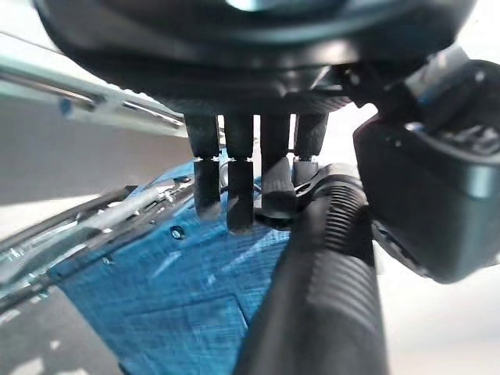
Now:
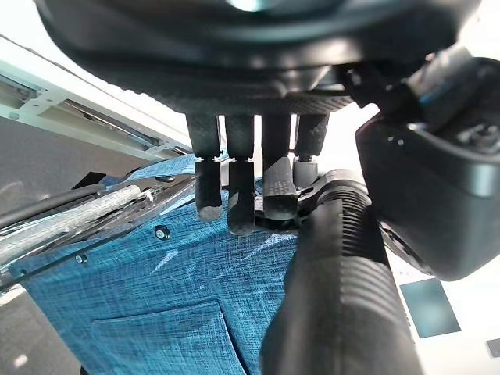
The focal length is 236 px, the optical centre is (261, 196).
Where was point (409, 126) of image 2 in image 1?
on the gripper
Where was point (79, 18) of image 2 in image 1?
on the gripper
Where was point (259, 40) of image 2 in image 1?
on the gripper
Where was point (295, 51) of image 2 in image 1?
on the gripper
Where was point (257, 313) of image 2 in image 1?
hidden
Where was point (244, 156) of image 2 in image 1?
on the gripper
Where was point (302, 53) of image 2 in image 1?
on the gripper
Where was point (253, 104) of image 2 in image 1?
on the gripper
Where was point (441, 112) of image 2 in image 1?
on the gripper
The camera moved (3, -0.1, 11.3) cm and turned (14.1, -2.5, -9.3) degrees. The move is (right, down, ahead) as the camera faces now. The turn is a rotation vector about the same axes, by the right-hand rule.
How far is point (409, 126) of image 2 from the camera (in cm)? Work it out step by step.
Same point in image 1: it moves with the camera, so can't triangulate
Estimated depth ≈ 5.4 cm
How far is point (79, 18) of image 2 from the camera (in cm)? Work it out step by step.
Same point in image 1: it moves with the camera, so can't triangulate
Estimated depth ≈ 4.2 cm
